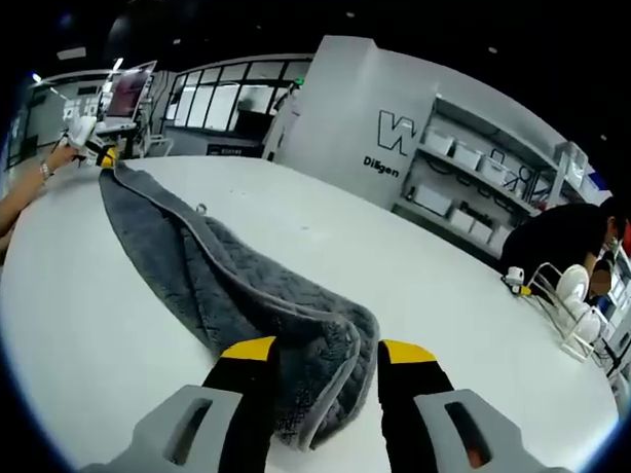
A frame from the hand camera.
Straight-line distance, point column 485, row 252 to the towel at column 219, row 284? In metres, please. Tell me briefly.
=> Roughly 2.73 meters in a straight line.
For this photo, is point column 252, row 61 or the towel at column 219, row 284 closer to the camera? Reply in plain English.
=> The towel at column 219, row 284, by the look of it.
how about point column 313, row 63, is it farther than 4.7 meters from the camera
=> No.
